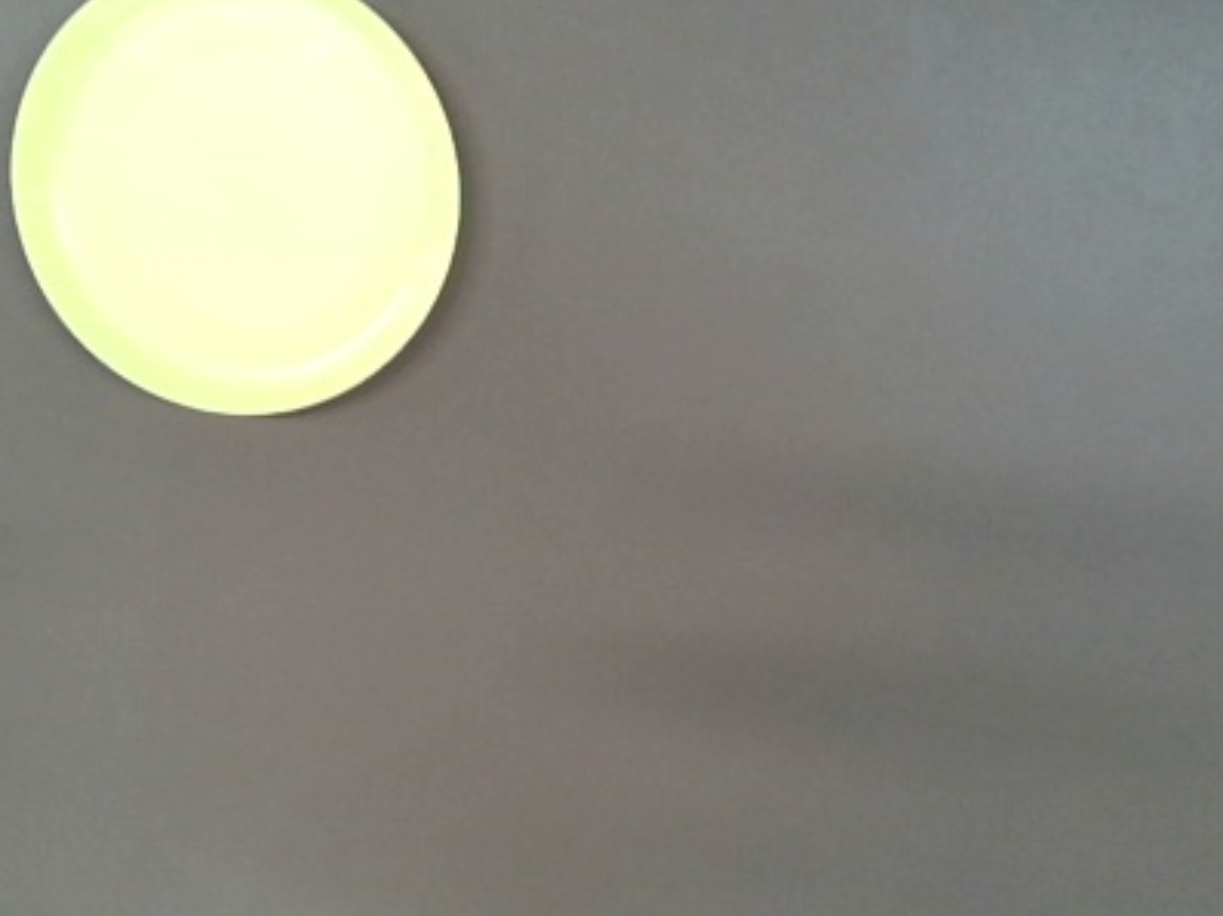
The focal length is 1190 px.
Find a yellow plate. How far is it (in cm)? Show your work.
Pixel: (241, 185)
Edge pixels: (69, 19), (402, 351)
Size in pixels = sqrt((402 - 69)^2 + (351 - 19)^2) = 470 px
Physical size: about 18.8 cm
Distance from the camera = focal length * physical size / size in pixels = 1190 * 18.8 / 470 = 47.6 cm
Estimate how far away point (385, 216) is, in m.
0.510
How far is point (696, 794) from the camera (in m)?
0.598
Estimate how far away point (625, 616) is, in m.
0.569
